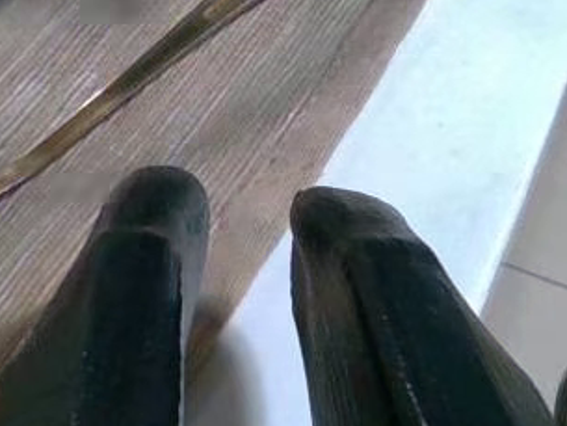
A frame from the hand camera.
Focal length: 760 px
- nearer the camera, the point at <417, 328> or the point at <248, 75>: the point at <417, 328>
- nearer the camera, the point at <41, 211> or the point at <512, 93>: the point at <41, 211>
- nearer the camera, the point at <214, 181> or the point at <554, 32>: the point at <214, 181>
- Distance (the point at <417, 328>, the point at <214, 181>): 73 millimetres
- depth reading for the point at <329, 183>: 142 millimetres
